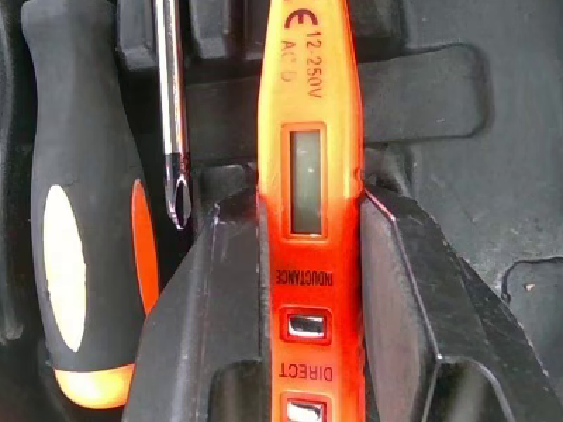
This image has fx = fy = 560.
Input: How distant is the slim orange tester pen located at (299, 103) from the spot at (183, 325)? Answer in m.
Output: 0.044
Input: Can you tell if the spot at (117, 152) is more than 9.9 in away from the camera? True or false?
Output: false
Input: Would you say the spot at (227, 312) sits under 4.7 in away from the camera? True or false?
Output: true
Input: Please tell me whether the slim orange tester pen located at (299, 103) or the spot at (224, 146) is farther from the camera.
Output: spot at (224, 146)
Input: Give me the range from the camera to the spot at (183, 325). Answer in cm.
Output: 6.4
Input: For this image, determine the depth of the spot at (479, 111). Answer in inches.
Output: 4.3
